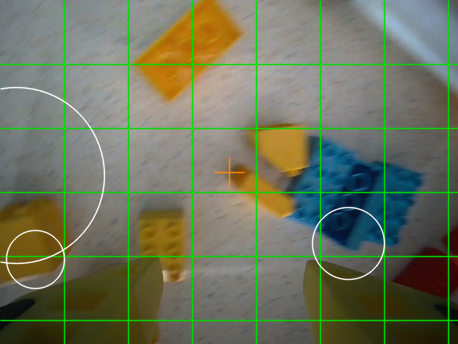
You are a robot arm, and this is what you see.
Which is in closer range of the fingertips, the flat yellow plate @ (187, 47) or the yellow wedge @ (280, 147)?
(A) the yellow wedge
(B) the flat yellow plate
A

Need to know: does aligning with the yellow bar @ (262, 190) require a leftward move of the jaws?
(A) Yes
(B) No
B

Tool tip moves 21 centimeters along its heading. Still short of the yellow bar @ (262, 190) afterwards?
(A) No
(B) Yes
A

